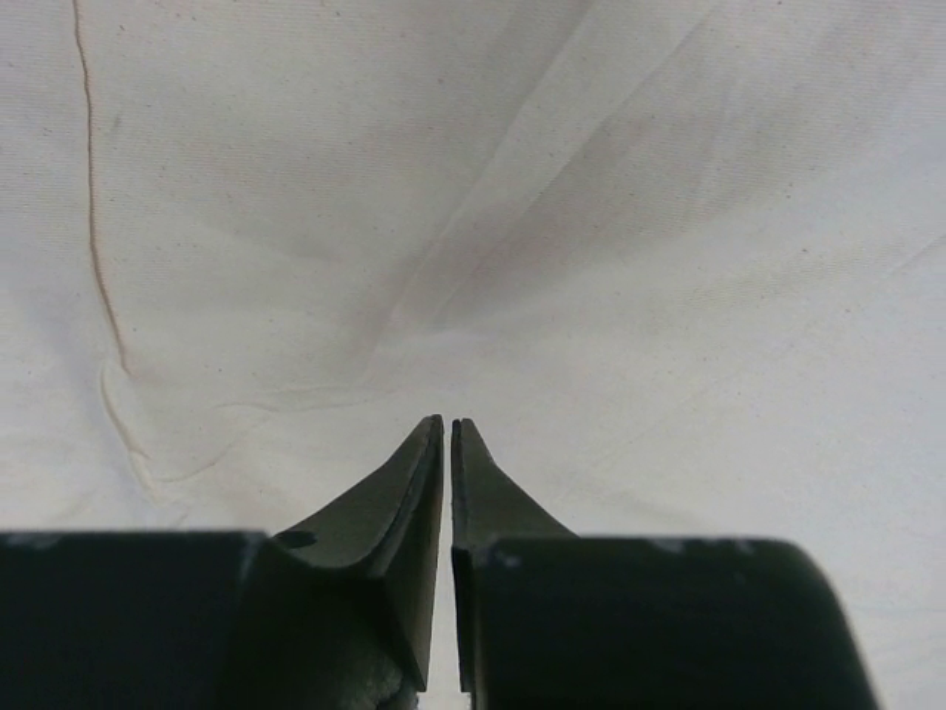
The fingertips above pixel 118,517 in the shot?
Yes.
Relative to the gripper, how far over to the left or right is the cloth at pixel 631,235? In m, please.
Maybe 0.047 metres right.
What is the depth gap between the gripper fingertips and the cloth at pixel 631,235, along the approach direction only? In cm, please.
Approximately 4.2 centimetres.
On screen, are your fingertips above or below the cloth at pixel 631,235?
The fingertips appear below the cloth at pixel 631,235 in the image.
